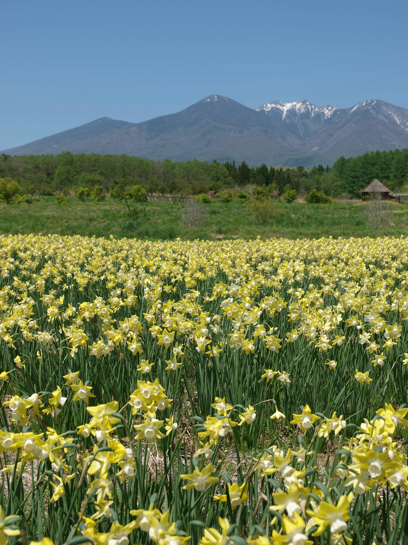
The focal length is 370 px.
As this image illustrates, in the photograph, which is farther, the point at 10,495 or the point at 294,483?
the point at 10,495

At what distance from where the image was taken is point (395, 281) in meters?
6.42

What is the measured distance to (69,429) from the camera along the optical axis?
275 centimetres

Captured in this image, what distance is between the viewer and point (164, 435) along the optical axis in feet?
4.59

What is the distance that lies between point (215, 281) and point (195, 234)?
12607mm

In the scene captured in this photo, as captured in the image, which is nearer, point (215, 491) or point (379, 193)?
point (215, 491)

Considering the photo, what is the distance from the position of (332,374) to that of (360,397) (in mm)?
309

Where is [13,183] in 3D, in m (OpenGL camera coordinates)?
(-22.14, 10.35, -42.97)

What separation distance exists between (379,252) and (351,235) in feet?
34.4

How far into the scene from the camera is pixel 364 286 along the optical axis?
4496 mm

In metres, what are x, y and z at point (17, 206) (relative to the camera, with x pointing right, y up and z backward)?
(-16.47, 5.82, -32.59)

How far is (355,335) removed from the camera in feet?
12.4

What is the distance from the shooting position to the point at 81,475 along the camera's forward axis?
123 centimetres

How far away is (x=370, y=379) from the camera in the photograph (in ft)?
8.19

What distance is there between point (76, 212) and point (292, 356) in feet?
87.8

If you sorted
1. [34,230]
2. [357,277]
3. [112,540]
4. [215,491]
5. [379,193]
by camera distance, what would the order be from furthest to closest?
[379,193] → [34,230] → [357,277] → [215,491] → [112,540]

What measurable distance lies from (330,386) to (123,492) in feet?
5.97

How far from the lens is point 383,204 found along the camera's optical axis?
922 inches

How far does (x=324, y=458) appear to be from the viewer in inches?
105

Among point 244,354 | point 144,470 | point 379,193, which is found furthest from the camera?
point 379,193

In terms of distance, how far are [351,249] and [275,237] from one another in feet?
24.1

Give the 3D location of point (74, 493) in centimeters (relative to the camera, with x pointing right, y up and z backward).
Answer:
(-53, -90, -152)

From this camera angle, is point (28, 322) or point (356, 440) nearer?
point (356, 440)
